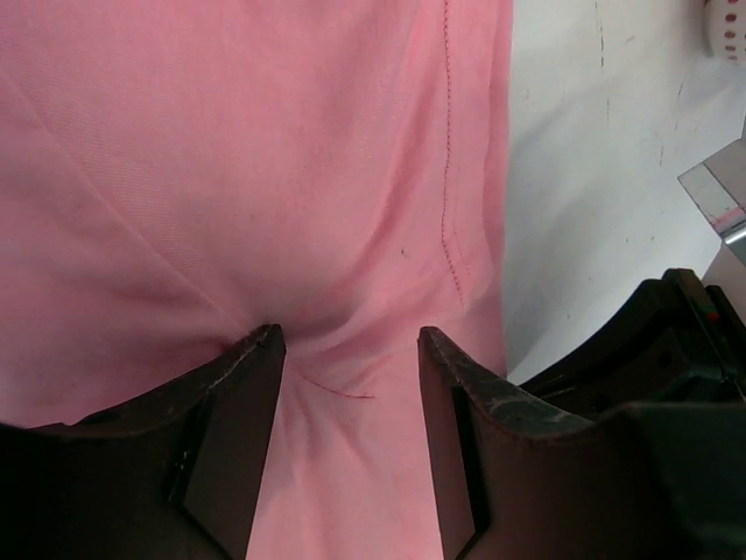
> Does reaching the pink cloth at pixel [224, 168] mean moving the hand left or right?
Left.
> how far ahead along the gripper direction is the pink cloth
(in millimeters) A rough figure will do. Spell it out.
Nineteen millimetres.
